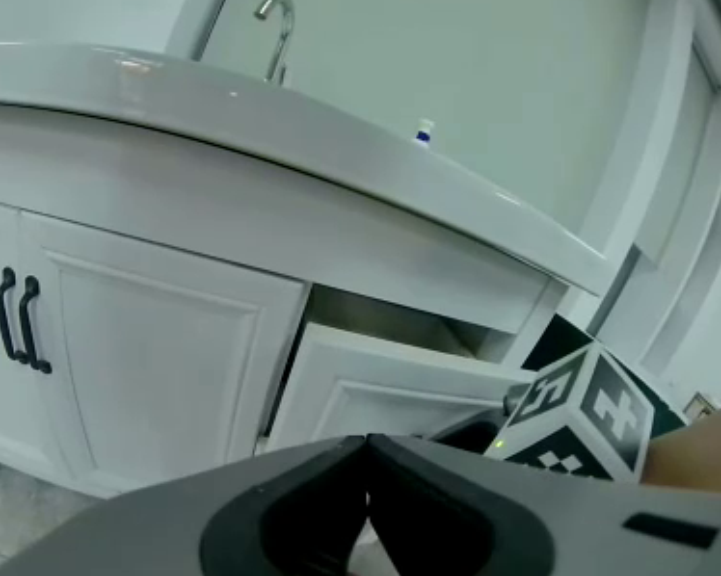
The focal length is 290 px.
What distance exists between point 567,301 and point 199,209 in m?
1.330

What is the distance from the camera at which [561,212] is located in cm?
102.5

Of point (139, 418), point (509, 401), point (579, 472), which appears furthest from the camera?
point (139, 418)

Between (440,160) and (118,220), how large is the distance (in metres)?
0.266

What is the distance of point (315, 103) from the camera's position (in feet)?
0.566

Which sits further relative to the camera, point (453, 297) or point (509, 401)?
point (453, 297)

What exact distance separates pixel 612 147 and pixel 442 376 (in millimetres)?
1419

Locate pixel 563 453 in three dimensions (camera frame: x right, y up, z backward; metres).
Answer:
(0.103, -0.083, -0.116)

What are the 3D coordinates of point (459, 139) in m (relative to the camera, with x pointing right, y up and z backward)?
(0.305, 0.464, -0.827)

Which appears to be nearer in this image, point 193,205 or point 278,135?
point 278,135

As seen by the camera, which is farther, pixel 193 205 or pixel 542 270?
pixel 542 270

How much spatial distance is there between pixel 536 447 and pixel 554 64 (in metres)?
1.234

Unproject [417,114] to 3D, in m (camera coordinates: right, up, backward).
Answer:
(0.163, 0.506, -0.772)

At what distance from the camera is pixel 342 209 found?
0.803 ft

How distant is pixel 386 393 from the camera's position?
0.720ft

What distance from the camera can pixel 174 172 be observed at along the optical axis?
0.200 metres

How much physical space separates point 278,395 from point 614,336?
2.170 meters

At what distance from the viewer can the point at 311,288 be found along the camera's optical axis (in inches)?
10.82

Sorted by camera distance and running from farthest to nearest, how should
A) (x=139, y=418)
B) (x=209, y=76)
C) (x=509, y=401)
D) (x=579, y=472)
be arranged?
1. (x=139, y=418)
2. (x=509, y=401)
3. (x=209, y=76)
4. (x=579, y=472)

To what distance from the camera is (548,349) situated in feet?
1.548

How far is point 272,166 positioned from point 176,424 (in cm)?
31.4

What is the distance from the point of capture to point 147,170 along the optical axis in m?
0.194

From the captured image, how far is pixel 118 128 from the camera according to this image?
0.565ft
